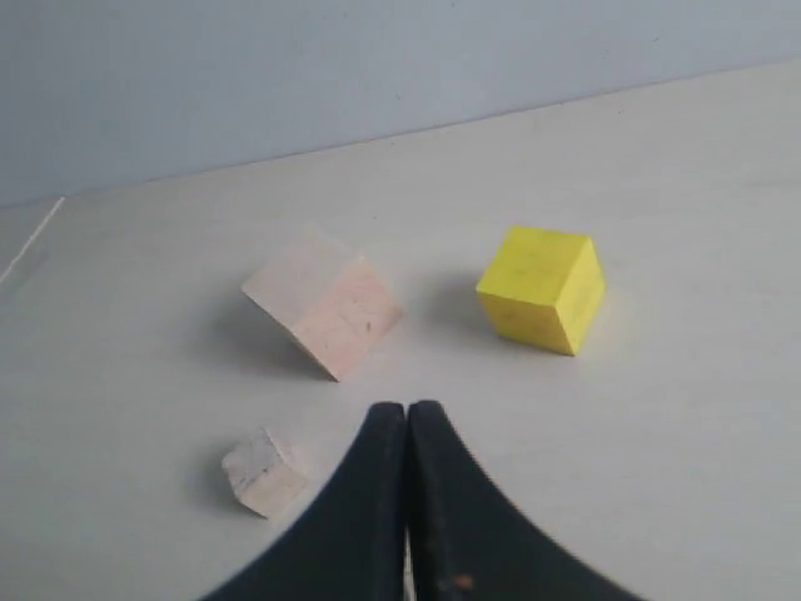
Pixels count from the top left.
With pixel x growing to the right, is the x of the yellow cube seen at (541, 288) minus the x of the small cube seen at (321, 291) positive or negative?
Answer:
positive
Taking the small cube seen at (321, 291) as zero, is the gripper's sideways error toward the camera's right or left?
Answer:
right
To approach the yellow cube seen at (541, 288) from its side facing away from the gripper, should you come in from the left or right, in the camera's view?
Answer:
right
